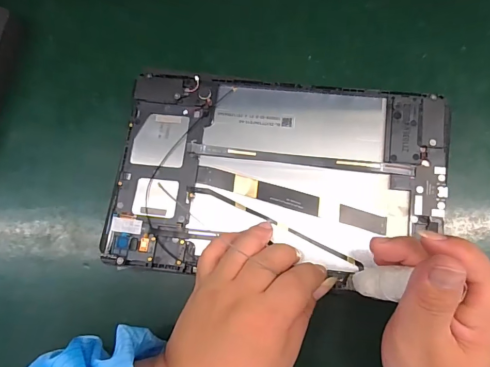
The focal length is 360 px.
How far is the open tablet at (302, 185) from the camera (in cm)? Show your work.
Opposite edges: (119, 168), (448, 196)
Physical size ≈ 24.5 cm
Apparent size = √((448 - 119)² + (196 - 168)²) = 330 px
Distance = focal length · physical size / apparent size = 360 · 24.5 / 330 = 26.7 cm
